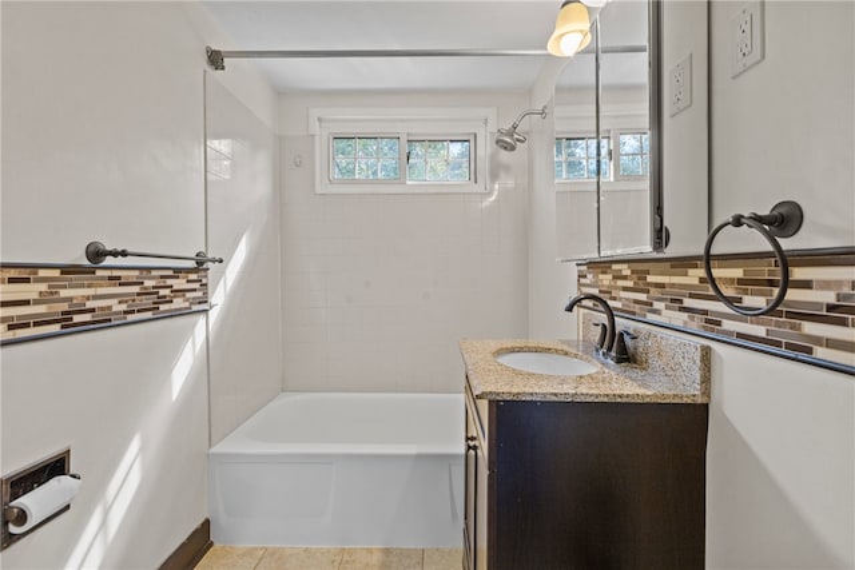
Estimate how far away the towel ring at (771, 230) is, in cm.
76.6
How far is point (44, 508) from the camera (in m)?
1.13
